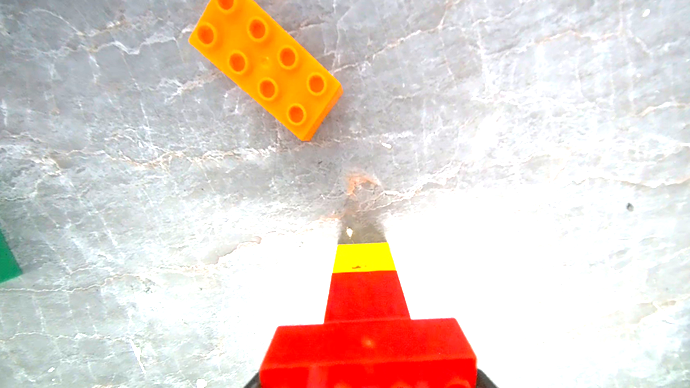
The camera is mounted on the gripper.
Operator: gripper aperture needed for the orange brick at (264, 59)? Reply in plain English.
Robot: The breadth of the orange brick at (264, 59) is about 0.032 meters.
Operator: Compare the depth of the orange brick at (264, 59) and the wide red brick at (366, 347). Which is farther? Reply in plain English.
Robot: Of the orange brick at (264, 59) and the wide red brick at (366, 347), the camera is farther from the orange brick.
